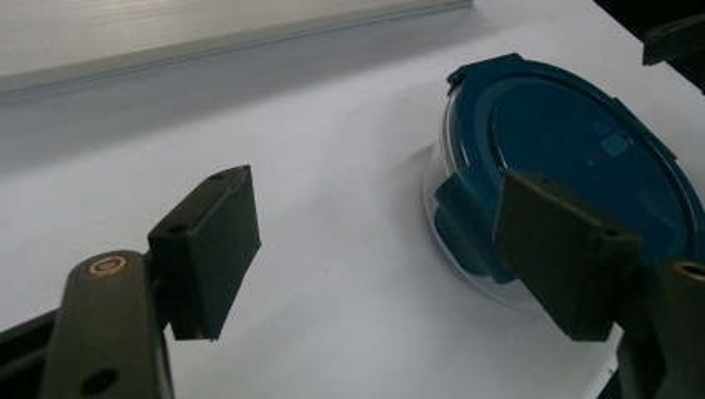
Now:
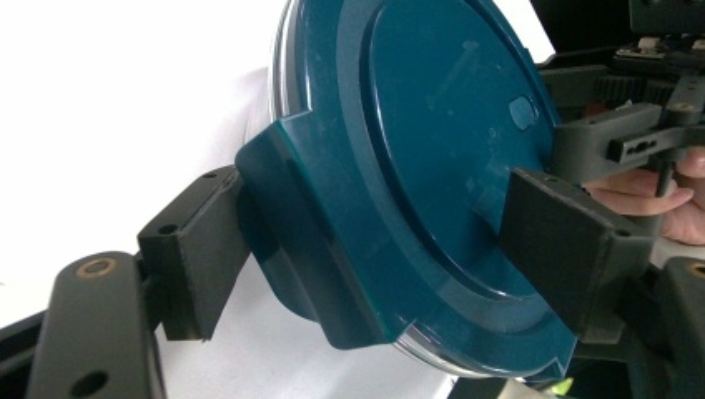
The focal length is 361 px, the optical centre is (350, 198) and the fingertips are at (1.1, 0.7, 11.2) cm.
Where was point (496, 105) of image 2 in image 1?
[589, 144]
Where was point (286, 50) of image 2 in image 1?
[449, 135]
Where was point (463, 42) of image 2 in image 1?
[556, 108]
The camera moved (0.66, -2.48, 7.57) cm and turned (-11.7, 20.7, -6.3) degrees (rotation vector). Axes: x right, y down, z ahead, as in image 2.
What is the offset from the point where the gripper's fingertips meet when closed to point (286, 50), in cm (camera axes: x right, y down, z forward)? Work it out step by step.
Match in image 1: (449, 135)
Lens distortion: small
Without the rotation = (449, 135) rotated by (11.7, -20.7, 6.3) degrees = (328, 63)
Disparity in x = 328 − 286 = 42 px
Pixels from centre = 328 − 350 = -22 px
Depth = (focal length × move right − pixels from centre × move ahead) ÷ disparity = (361 × 0.66 − (-22) × 7.57) ÷ 42 = (238.26 − (-166.54)) ÷ 42 = 404.8 ÷ 42 = 9.6 cm
Right of the camera = (x − centre x) × depth ÷ focal length = (286 − 350) × 9.6 ÷ 361 = -1.7 cm
Down from the camera = (y − centre y) × depth ÷ focal length = (50 − 198) × 9.6 ÷ 361 = -3.9 cm
Offset = (right, down, depth) − fingertips = (-1.7, -3.9, 9.6) − (1.1, 0.7, 11.2) = (-2.8, -4.6, -1.6) cm
Between the fingers? no
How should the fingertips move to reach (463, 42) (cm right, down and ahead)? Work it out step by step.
Match in image 1: (556, 108)
Lens distortion: small, but there's too little parallax to triangulate reliably
Estimated depth ≈ 13.0 cm
Right of the camera = (x − centre x) × depth ÷ focal length = (463 − 350) × 13.0 ÷ 361 = 4.1 cm
Down from the camera = (y − centre y) × depth ÷ focal length = (42 − 198) × 13.0 ÷ 361 = -5.6 cm
Offset = (right, down, depth) − fingertips = (4.1, -5.6, 13.0) − (1.1, 0.7, 11.2) = (3.0, -6.3, 1.8) cm
Between the fingers? no
